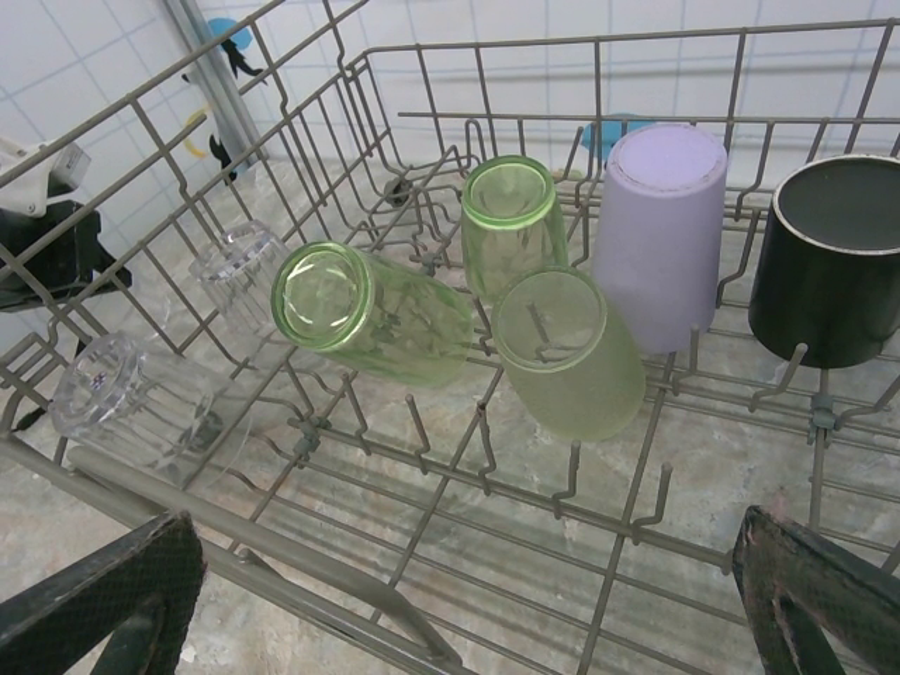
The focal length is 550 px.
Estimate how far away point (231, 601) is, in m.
0.350
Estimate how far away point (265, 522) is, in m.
0.386
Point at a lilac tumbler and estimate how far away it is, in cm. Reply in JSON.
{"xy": [661, 232], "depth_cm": 30.4}
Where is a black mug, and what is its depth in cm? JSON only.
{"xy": [827, 260], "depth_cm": 27.8}
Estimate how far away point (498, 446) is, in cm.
39.0
